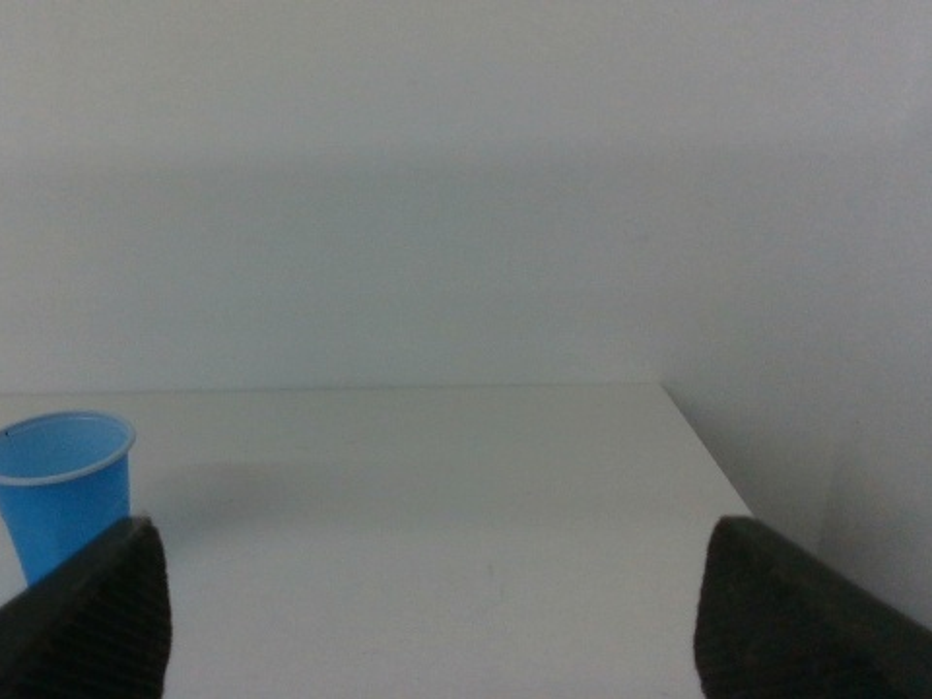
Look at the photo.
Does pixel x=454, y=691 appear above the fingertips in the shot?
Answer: no
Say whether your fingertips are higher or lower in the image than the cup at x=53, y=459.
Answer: lower
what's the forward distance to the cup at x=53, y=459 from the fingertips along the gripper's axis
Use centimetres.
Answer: 29.8
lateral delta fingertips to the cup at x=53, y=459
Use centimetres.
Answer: 17.6 left
